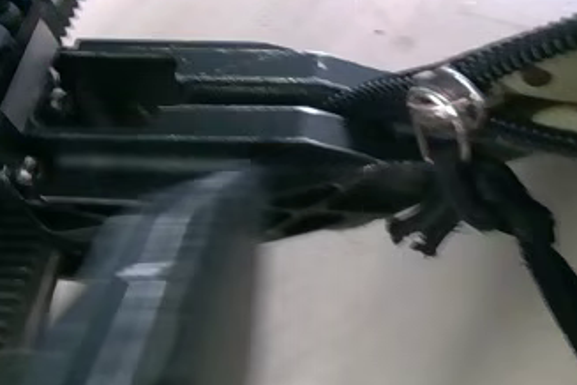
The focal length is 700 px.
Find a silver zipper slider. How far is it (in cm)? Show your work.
Pixel: (447, 106)
Opposite edges: (436, 67), (461, 157)
Size in the image = sqrt((461 - 436)^2 + (157 - 67)^2) = 93 px
Actual size ≈ 1.3 cm
Distance from the camera = focal length * actual size / size in the image = 700 * 1.3 / 93 = 9.8 cm
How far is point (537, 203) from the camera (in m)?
0.103
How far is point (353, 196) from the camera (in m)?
0.108
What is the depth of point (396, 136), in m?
0.108
